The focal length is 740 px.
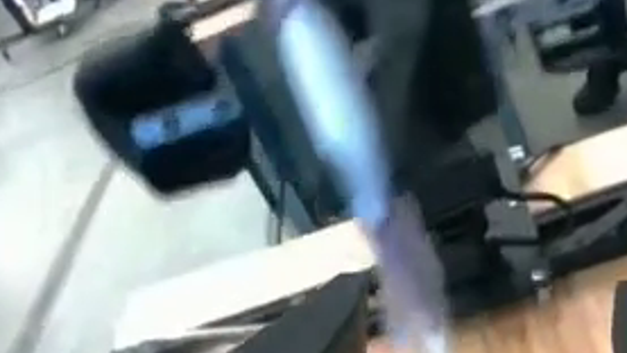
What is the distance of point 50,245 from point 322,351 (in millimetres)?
3493

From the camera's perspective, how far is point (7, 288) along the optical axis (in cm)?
321.3

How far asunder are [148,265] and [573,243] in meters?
2.408

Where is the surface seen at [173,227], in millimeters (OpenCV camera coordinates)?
(-538, 204, 3013)

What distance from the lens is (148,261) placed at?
113.50 inches

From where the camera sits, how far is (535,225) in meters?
0.654

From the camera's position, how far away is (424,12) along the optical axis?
0.227m

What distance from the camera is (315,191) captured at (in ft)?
0.689

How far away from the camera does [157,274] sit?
2783 mm

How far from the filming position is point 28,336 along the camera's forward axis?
9.336 ft

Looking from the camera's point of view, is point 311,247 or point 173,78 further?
point 311,247

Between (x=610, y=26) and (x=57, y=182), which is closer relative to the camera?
(x=610, y=26)

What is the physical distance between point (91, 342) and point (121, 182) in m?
1.119

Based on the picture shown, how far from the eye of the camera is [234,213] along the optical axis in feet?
9.443

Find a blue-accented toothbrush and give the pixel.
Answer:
(361, 213)

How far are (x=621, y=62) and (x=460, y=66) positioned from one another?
0.200ft

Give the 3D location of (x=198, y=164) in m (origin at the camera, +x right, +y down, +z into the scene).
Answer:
(-0.041, -0.004, 0.277)

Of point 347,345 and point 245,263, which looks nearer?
point 347,345
